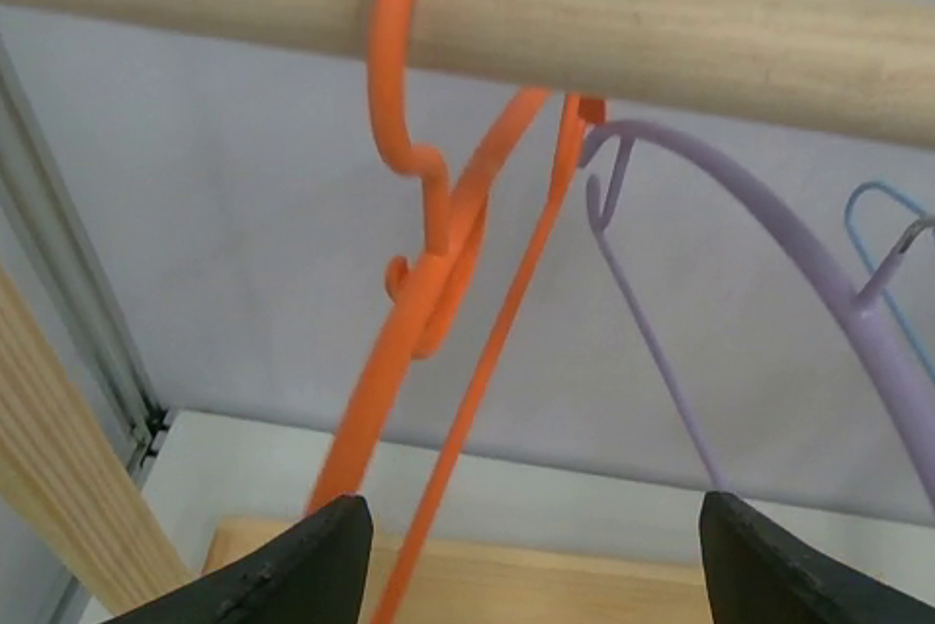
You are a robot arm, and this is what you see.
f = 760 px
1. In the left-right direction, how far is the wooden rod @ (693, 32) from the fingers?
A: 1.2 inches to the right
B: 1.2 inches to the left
A
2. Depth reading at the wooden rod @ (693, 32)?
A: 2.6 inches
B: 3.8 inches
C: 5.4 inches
C
